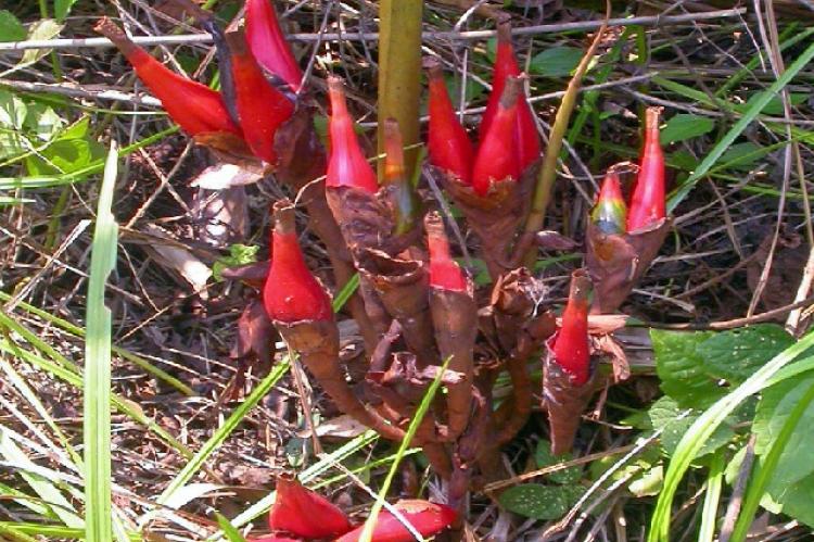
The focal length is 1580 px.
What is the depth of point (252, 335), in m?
0.508
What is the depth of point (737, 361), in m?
0.511
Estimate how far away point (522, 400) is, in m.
0.526
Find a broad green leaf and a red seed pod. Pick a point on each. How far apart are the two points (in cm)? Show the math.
Broad green leaf: at (712, 360), depth ≈ 51.1 cm
Red seed pod: at (523, 106), depth ≈ 48.8 cm
Difference in the image plane ≈ 10.1 cm
Depth difference = 51.1 − 48.8 = 2.3 cm
Total distance = √(difference in the image plane² + depth difference²) = √(10.1² + 2.3²) = 10.4 cm
